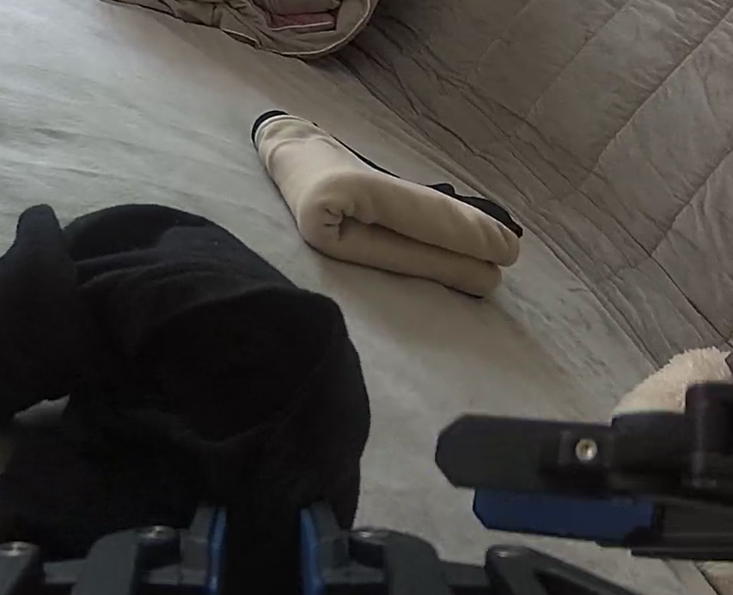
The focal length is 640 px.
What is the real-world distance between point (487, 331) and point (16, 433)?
37.5 cm

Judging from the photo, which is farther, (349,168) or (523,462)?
(349,168)

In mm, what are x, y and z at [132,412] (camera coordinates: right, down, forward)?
(-56, 27, 145)

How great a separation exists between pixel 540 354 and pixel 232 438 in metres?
0.42

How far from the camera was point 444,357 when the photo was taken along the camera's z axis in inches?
16.74

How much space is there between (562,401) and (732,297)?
1.034 ft

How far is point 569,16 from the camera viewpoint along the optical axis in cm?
86.8

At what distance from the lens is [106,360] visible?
0.484ft

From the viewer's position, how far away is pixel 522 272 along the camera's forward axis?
2.083 ft

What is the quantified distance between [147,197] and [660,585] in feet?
1.33

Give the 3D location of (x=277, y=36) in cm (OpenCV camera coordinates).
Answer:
(-13.0, -42.0, 96.3)

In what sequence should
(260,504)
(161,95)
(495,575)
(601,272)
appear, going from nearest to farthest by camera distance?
(495,575), (260,504), (161,95), (601,272)

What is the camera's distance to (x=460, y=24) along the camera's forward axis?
994 millimetres

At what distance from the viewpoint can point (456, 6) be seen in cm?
101.0

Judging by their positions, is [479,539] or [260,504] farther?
[479,539]

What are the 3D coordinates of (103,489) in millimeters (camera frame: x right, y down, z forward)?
(-63, 47, 142)

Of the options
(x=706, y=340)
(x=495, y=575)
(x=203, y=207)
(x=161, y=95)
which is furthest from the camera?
(x=706, y=340)

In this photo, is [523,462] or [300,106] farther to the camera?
[300,106]

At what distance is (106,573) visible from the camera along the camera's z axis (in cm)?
7.9

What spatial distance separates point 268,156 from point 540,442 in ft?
1.37

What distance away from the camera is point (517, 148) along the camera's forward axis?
862 millimetres

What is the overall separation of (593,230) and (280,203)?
1.416ft

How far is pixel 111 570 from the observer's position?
0.264 ft
